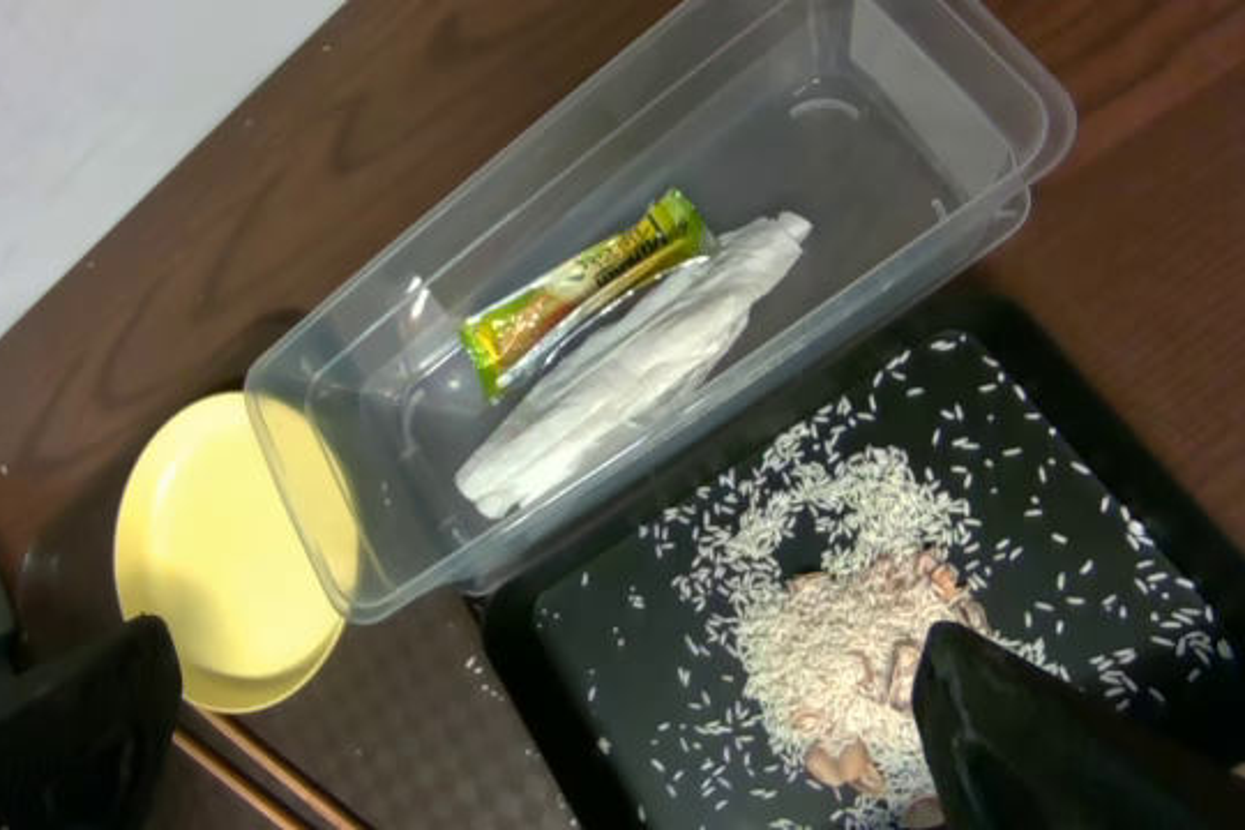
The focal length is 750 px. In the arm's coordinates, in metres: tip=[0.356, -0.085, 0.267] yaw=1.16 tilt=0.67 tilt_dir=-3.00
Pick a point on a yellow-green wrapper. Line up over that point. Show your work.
Yellow-green wrapper: pixel (669, 238)
Where the gripper would land: (766, 558)
Gap right in the picture ≈ -0.037 m
Gap up in the picture ≈ 0.148 m
Picture right, in the arm's axes = (cos(yaw), sin(yaw)) = (cos(1.16), sin(1.16)) = (0.399, 0.917)
Picture up, in the arm's axes = (-sin(yaw), cos(yaw)) = (-0.917, 0.399)
Move = gap right × picture right + gap up × picture up = -0.037 × (0.399, 0.917) + 0.148 × (-0.917, 0.399) = (-0.150, 0.025) m
New position = tip + move = (0.356, -0.085) + (-0.150, 0.025) = (0.206, -0.060) m
Distance to move = √((-0.150)² + 0.025²) = 0.152 m
Lined up already (within 0.02 m)? 0.152 ≥ 0.02, so no
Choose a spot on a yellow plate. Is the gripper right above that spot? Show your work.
Yellow plate: pixel (213, 568)
Where the gripper would land: (766, 558)
Gap right in the picture ≈ -0.330 m
Gap up in the picture ≈ -0.017 m
Picture right, in the arm's axes = (cos(yaw), sin(yaw)) = (cos(1.16), sin(1.16)) = (0.399, 0.917)
Picture up, in the arm's axes = (-sin(yaw), cos(yaw)) = (-0.917, 0.399)
Move = gap right × picture right + gap up × picture up = -0.330 × (0.399, 0.917) + (-0.017) × (-0.917, 0.399) = (-0.116, -0.309) m
New position = tip + move = (0.356, -0.085) + (-0.116, -0.309) = (0.240, -0.394) m
Distance to move = √((-0.116)² + (-0.309)²) = 0.330 m
Lined up (within 0.02 m)? 0.330 ≥ 0.02, so no
